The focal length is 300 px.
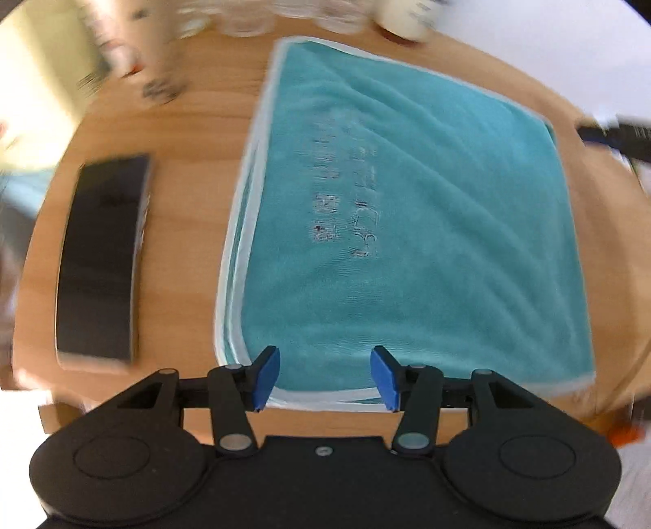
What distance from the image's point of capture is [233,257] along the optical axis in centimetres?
17.7

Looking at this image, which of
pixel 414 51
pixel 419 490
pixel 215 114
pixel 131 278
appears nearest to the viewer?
pixel 419 490

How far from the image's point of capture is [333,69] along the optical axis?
0.23 m

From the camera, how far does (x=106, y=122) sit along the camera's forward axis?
191 millimetres

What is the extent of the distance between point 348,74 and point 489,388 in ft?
0.89

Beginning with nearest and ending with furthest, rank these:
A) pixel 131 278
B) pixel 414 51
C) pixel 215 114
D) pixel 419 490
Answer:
pixel 419 490
pixel 131 278
pixel 215 114
pixel 414 51

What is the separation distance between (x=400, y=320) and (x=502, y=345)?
0.305 feet

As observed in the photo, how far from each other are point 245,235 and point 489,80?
358mm

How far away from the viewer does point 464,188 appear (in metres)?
0.23

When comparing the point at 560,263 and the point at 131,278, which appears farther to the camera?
the point at 560,263

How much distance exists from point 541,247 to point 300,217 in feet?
0.74

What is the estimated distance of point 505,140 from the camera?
0.843 feet

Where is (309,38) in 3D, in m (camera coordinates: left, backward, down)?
(0.017, -0.238, -0.241)

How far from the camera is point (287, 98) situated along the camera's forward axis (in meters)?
0.21

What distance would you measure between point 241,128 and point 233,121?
11 millimetres

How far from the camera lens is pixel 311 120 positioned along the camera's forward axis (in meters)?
0.21

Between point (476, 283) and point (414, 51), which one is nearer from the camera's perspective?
point (476, 283)

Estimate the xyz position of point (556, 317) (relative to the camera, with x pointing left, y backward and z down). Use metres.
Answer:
(-0.218, -0.224, 0.039)

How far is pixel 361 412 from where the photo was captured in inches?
6.74

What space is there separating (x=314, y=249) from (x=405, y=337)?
8.2 centimetres

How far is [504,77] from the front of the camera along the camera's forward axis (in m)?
0.30

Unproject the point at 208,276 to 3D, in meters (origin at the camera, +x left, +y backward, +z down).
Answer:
(0.075, -0.184, 0.000)

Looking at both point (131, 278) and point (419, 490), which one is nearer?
point (419, 490)
